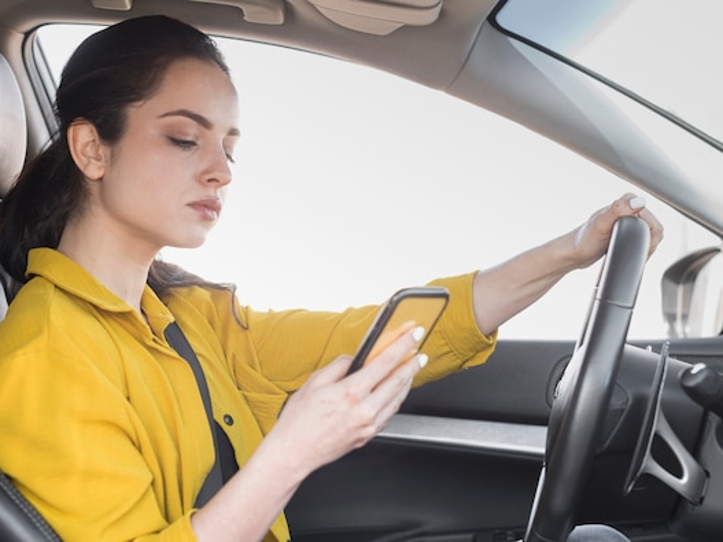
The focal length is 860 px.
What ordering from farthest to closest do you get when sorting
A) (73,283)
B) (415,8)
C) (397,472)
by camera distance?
1. (397,472)
2. (415,8)
3. (73,283)

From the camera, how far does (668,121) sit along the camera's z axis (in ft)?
5.50

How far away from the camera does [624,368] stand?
1.21 meters

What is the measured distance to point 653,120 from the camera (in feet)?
5.55

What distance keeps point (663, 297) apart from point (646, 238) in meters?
1.24

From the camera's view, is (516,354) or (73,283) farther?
(516,354)

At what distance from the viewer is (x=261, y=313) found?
5.06ft

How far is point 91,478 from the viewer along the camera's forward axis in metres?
0.92

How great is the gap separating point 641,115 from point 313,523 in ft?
3.43

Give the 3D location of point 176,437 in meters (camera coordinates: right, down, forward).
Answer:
(-0.24, 0.22, 1.12)

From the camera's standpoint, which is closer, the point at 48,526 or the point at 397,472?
the point at 48,526

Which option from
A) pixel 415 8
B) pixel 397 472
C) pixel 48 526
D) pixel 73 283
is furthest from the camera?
pixel 397 472

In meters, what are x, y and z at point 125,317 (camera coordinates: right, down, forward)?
(-0.32, 0.06, 1.18)

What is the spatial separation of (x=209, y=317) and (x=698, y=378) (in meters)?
0.82

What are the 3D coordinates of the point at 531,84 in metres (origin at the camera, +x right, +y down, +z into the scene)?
(0.33, -0.37, 1.70)

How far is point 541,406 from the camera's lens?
76.6 inches

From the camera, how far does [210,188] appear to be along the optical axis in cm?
120

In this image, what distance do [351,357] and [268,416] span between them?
549 millimetres

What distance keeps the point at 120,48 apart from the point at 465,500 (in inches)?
43.9

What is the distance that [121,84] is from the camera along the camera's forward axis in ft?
4.08

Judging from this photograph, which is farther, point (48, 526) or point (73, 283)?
point (73, 283)

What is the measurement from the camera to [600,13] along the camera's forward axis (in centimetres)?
186
